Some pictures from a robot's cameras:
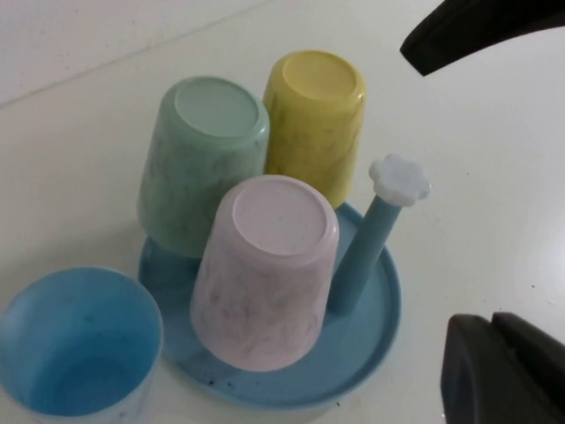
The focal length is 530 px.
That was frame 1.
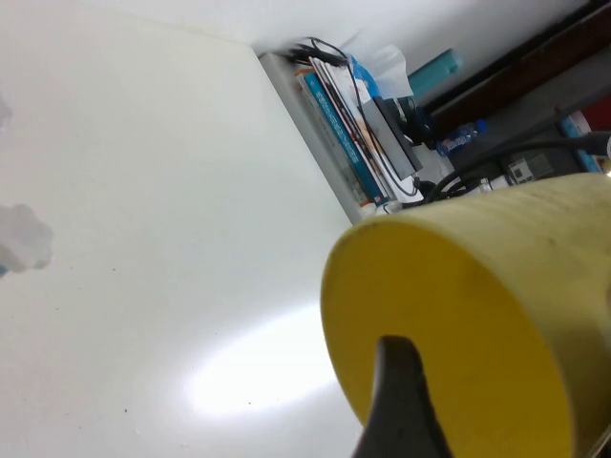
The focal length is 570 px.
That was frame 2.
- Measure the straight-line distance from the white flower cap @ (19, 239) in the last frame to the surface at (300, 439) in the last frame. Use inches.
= 11.4
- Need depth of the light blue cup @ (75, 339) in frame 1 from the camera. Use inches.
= 12.9
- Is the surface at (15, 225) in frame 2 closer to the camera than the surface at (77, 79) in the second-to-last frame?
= Yep
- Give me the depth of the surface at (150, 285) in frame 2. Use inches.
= 18.2
